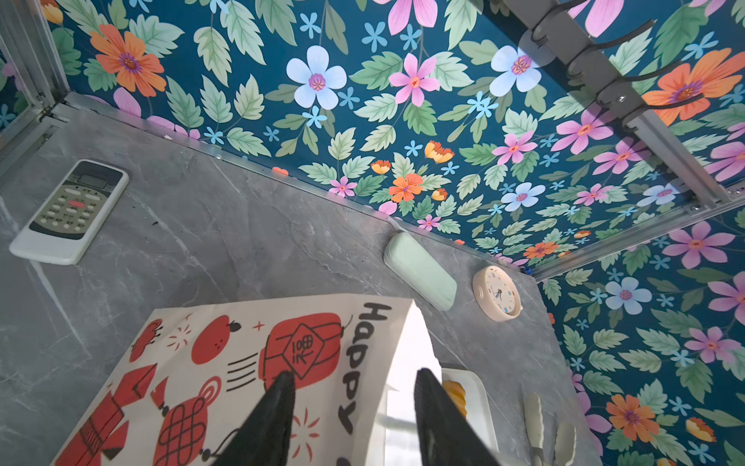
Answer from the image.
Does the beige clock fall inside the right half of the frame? Yes.
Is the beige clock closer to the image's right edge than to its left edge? Yes.
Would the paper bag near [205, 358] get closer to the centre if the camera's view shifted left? Yes.
